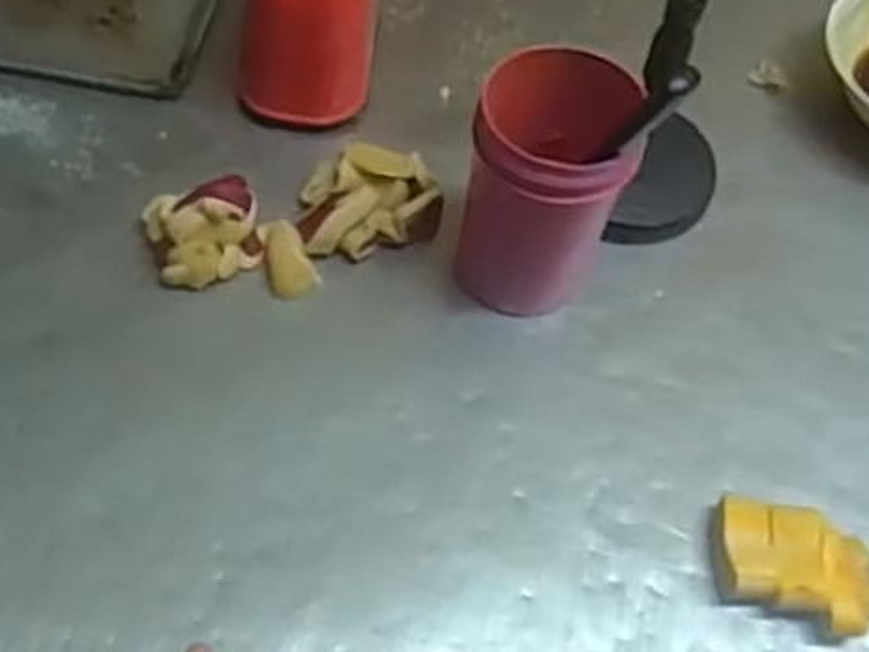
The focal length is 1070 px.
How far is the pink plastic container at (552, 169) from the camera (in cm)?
62.4
